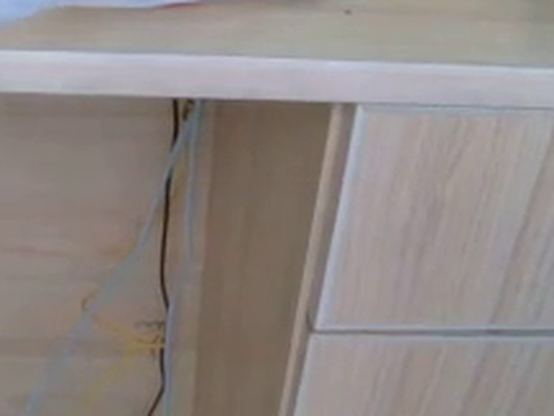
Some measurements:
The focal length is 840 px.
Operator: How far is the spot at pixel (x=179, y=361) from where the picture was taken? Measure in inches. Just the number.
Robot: 42.8
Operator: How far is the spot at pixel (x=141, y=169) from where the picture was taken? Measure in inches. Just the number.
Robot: 36.5
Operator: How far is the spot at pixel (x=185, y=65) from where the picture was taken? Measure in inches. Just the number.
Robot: 13.5
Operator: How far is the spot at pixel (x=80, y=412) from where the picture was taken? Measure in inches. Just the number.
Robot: 45.2
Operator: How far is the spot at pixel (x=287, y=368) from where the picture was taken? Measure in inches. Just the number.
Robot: 19.0
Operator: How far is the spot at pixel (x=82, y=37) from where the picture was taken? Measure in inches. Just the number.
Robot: 13.6
